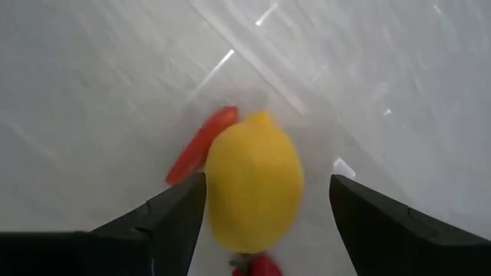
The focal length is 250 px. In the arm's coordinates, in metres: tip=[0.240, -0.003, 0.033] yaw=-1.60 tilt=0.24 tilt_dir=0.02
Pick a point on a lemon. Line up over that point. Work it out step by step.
Lemon: at (253, 180)
Going straight down, the gripper lands at: (270, 181)
Error right in the image: about -0.007 m
Error up in the image: about 0.001 m
Image right, in the arm's axes = (cos(yaw), sin(yaw)) = (cos(-1.60), sin(-1.60)) = (-0.029, -1.000)
Image up, in the arm's axes = (-sin(yaw), cos(yaw)) = (1.000, -0.029)
Move = error right * image right + error up * image up = -0.007 * (-0.029, -1.000) + 0.001 * (1.000, -0.029) = (0.001, 0.007) m
Goal = tip + move = (0.240, -0.003) + (0.001, 0.007) = (0.241, 0.004) m
Distance to move = sqrt(0.001^2 + 0.007^2) = 0.007 m
Already lined up (within 0.02 m)? 0.007 < 0.02, so yes
